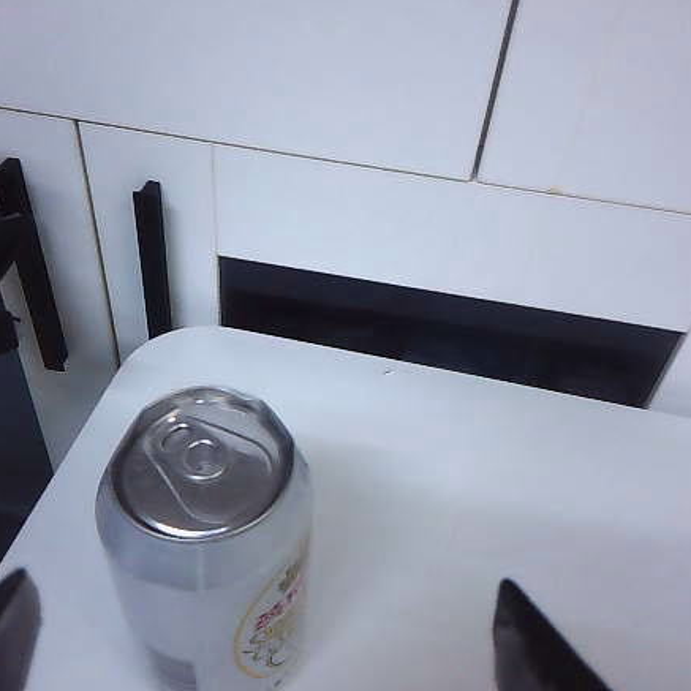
Which image half, right or left, should the arm drop a lid in so it shares a side with the handle at column 8, row 176? Left
If a vertical line swept across the image from right to left, which would it hit last: the handle at column 8, row 176 or the can at column 204, row 492? The handle
Would the can at column 204, row 492 need a longer hook than the handle at column 8, row 176 to pull it in to the camera? No
In a depth map from this camera where larger values mean farther, would the can at column 204, row 492 have a smaller value than the handle at column 8, row 176? Yes
Would panning the wrist camera slightly left bring the can at column 204, row 492 nearer the image centre? Yes
